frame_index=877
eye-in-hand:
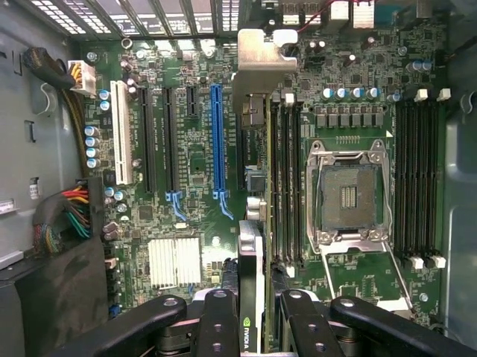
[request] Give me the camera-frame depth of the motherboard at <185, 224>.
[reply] The motherboard at <185, 224> sits about 0.265 m away.
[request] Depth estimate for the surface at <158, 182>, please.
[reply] Close to 0.262 m.
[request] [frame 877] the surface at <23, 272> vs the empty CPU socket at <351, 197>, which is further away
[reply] The empty CPU socket at <351, 197> is more distant.
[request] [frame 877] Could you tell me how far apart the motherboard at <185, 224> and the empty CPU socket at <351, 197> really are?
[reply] They're about 0.153 m apart.
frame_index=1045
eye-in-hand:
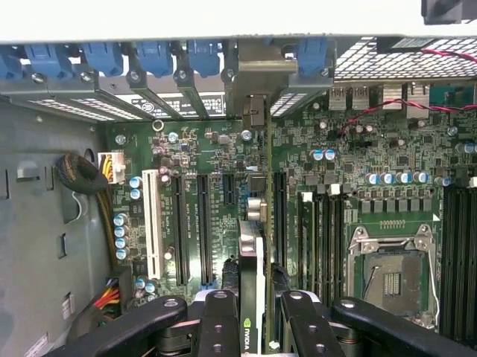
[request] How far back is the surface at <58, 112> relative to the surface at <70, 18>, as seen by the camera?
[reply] 0.084 m, approximately.
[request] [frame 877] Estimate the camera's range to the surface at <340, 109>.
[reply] Maybe 0.261 m.
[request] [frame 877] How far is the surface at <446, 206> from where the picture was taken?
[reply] Roughly 0.271 m from the viewpoint.
